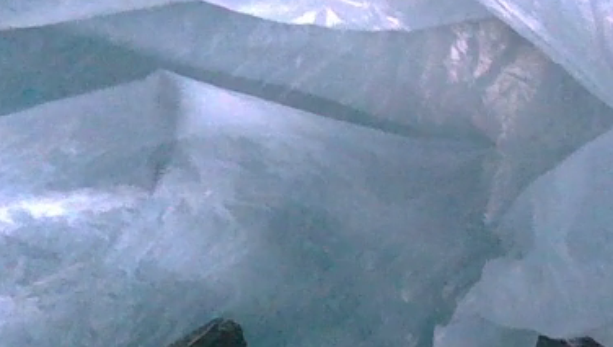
Query: Tell me the distance between the camera and point (175, 267). (in cm)
Result: 14.6
Query: How far is point (410, 261) from where the picture was taken? (in cm)
Result: 15.0
Query: How far away does point (486, 233) sit from the point where this was shot? (in cm)
Result: 15.0
Query: Tell me how far into the scene point (385, 313) sits, measured from the camera. (in cm)
Result: 15.0
Query: I'd like the distance from the camera to point (43, 184). (in cm)
Result: 14.8
Query: Tell me the distance from the viewpoint to point (297, 122). (in cm)
Result: 15.0
Query: Need depth of point (323, 155) from the camera. (in cm)
Result: 14.9
